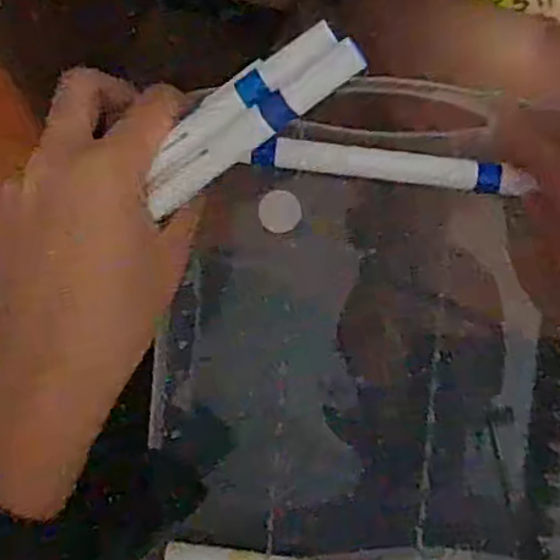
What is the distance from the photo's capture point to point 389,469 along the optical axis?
350 mm

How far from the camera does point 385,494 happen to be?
34.9 centimetres

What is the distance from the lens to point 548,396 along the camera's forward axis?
0.33 m

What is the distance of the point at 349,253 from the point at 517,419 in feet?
0.34

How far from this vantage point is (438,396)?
346mm

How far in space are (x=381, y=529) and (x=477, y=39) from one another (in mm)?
224

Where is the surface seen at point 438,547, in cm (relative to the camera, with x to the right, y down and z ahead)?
(7.2, 12.2, 34.5)

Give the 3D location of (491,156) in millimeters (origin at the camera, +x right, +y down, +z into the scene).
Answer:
(90, -53, 316)

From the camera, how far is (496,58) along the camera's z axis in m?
0.32

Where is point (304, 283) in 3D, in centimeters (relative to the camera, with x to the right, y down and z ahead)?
(1.1, 0.2, 35.0)

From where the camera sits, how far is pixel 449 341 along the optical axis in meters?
0.34

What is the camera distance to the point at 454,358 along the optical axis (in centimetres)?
34.3

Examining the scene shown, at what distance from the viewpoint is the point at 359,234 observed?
343mm

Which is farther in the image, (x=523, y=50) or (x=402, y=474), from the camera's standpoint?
(x=402, y=474)

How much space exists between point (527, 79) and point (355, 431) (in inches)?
6.89

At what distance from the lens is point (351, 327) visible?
1.153 feet

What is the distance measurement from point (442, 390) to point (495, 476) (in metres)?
0.04

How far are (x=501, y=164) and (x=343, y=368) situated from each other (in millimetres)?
117

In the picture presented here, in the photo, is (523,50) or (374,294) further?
(374,294)
